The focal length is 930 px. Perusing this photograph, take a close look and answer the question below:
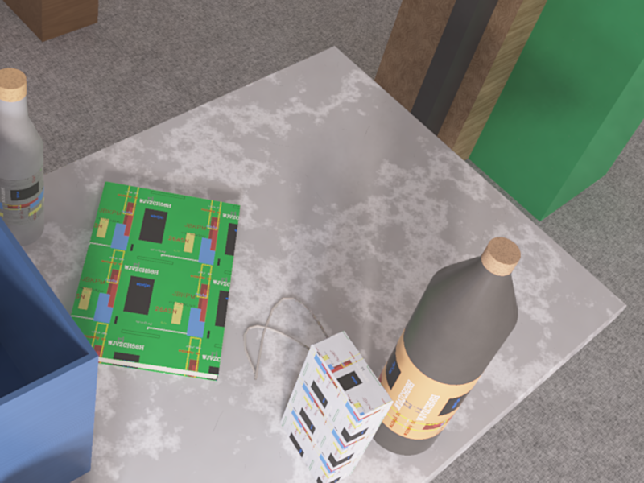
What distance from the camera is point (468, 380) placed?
891mm

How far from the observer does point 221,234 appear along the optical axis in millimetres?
1123

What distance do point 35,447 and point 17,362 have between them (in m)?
0.18

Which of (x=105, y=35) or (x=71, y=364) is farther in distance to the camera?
(x=105, y=35)

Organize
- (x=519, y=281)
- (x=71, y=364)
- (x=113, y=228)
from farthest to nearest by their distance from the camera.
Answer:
(x=519, y=281), (x=113, y=228), (x=71, y=364)

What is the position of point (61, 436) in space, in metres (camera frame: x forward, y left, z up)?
(0.820, 0.229, -0.172)

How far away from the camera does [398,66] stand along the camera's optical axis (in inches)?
95.82

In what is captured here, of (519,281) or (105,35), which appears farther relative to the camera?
(105,35)

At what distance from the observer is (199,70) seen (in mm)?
2553

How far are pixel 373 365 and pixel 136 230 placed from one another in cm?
32.1

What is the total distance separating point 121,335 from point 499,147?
5.415ft

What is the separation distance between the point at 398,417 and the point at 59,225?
0.46m

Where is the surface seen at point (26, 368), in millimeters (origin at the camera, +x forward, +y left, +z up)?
(936, 297, -127)

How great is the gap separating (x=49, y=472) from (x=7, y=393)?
12.7 cm

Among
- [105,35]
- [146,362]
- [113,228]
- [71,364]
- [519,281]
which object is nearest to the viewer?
[71,364]

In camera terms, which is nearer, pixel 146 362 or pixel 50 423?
pixel 50 423

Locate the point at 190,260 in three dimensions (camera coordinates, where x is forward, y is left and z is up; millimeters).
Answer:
(1089, 154, -22)

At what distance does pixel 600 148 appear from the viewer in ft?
7.76

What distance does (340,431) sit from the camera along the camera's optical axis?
0.88m

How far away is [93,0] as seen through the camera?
2.50 meters

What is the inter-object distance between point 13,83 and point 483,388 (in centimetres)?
61.4

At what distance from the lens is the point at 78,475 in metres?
0.91

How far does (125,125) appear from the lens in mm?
2367
